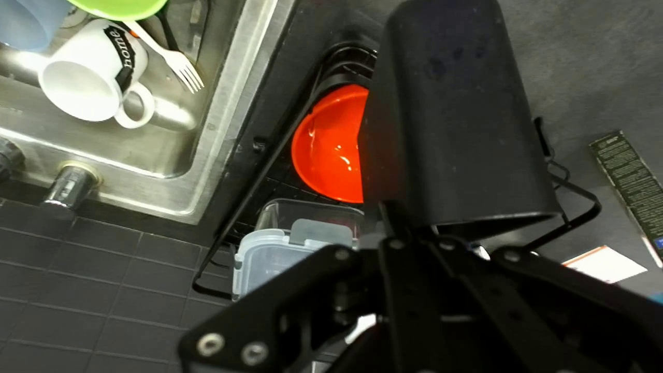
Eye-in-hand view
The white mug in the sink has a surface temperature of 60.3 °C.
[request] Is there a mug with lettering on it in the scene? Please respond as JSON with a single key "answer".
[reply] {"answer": "yes"}
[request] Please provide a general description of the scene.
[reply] The photo shows a kitchen counter viewed from above, with a metal sink on the left holding a white mug, a white fork and other dishes. Beside the sink is a black rack containing a red-orange bowl and a clear plastic container, with a large dark object above it. Part of a black gripper is visible at the bottom, and dark tiles cover the lower left.
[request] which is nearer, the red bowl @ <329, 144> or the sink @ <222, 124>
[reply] the red bowl
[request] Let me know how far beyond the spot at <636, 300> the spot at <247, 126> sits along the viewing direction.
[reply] approximately 13.9 in
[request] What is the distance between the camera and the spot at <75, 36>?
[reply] approximately 18.3 in
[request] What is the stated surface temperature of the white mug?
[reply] The stated surface temperature of the white mug is 60.3 °C.
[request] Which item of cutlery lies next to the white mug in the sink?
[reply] A white fork lies next to the white mug in the sink.
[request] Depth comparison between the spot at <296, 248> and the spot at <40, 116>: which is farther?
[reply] the spot at <40, 116>
